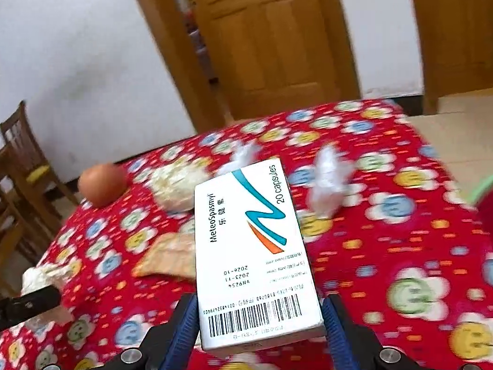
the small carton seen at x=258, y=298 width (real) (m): 0.046
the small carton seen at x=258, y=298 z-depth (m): 0.106
